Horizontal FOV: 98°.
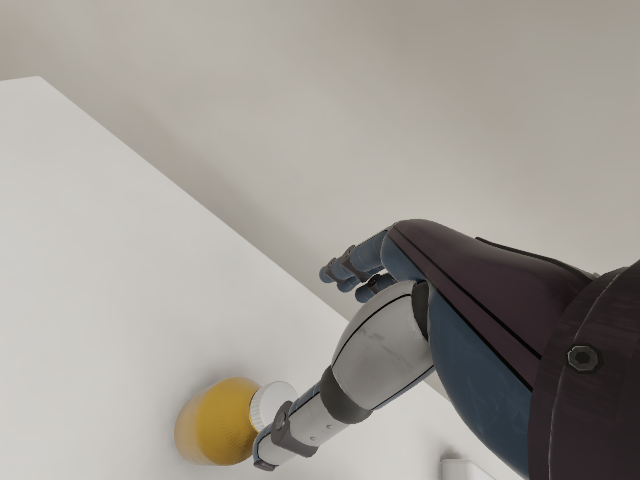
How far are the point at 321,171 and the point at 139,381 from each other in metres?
0.448

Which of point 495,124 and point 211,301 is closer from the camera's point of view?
point 211,301

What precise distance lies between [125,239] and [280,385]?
28.1cm

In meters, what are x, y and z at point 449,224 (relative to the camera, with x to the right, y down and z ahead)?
(0.259, -0.031, 0.558)

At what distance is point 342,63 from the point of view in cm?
45.0

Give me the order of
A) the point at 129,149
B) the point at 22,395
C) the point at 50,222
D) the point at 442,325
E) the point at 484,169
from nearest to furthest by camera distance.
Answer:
the point at 442,325 → the point at 22,395 → the point at 50,222 → the point at 129,149 → the point at 484,169

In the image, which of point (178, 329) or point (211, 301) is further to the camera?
point (211, 301)

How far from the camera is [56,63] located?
61.8 centimetres

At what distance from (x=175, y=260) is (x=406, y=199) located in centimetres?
42.2

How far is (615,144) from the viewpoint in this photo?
40.5 centimetres

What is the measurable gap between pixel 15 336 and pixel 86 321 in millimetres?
50

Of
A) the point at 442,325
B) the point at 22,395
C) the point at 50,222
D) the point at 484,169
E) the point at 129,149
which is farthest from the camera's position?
the point at 484,169

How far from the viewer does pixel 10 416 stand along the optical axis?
0.229 metres

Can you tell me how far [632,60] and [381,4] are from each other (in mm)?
327

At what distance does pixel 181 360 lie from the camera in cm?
32.2

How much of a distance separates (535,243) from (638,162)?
179 millimetres

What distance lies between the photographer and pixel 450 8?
1.226 feet

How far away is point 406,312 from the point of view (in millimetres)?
72

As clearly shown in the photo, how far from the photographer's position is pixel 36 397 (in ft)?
0.796

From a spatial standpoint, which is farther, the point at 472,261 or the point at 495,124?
the point at 495,124

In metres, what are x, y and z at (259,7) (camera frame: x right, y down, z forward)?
(-0.095, -0.366, 0.439)

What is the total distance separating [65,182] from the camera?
34.5 cm

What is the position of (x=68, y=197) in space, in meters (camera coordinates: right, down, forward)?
(-0.305, -0.052, 0.338)
